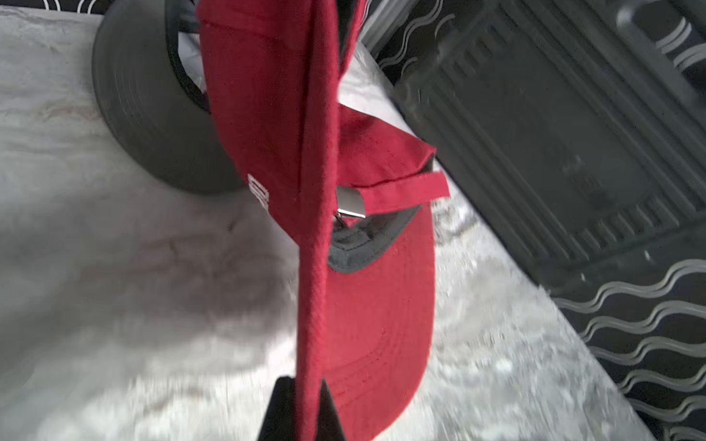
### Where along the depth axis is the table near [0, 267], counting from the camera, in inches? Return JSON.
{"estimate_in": 5.4}

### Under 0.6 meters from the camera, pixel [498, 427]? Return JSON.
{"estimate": true}

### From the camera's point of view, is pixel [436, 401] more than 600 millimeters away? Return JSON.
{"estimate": false}

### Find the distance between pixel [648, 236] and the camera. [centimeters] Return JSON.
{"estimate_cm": 42.3}

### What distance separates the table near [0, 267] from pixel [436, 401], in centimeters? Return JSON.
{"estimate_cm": 31.4}

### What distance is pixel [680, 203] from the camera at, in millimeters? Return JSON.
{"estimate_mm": 398}

